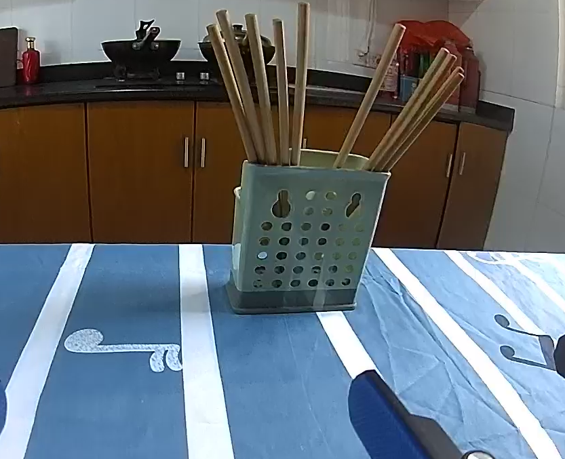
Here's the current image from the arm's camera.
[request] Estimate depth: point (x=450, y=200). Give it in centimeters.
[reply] Roughly 192.1 centimeters from the viewpoint.
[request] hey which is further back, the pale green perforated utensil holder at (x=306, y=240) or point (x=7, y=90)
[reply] Point (x=7, y=90), I'd say.
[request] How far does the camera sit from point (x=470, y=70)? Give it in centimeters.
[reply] The depth is 195.8 centimeters.
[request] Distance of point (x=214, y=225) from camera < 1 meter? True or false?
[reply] false
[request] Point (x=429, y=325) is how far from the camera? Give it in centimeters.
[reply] It's roughly 41.8 centimeters from the lens.
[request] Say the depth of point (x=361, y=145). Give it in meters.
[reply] 1.673 meters from the camera.
